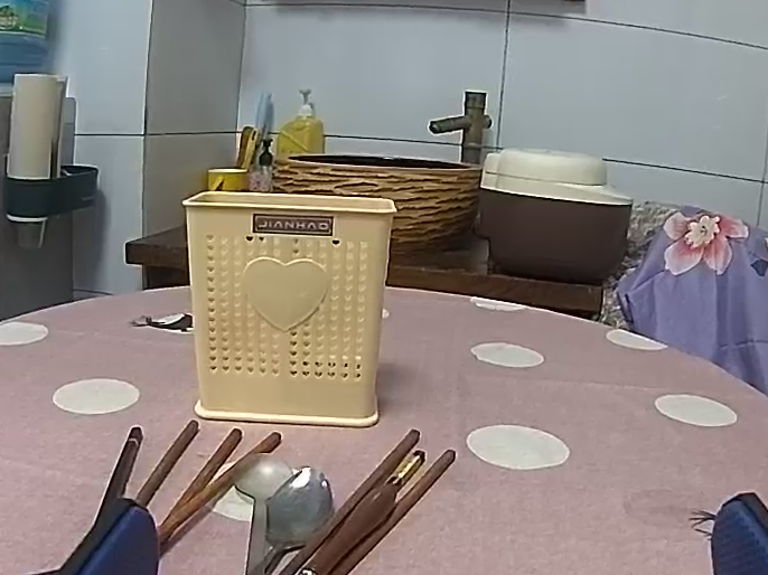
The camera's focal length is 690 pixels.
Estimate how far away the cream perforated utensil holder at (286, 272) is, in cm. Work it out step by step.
Actual size ~ 13.1 cm
Opposite edges: (192, 304), (381, 312)
Apparent size = sqrt((381 - 192)**2 + (312 - 304)**2) = 189 px
Distance = focal length * actual size / apparent size = 690 * 13.1 / 189 = 47.8 cm
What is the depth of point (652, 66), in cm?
135.9
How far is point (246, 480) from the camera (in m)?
0.392
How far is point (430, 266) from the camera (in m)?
1.067
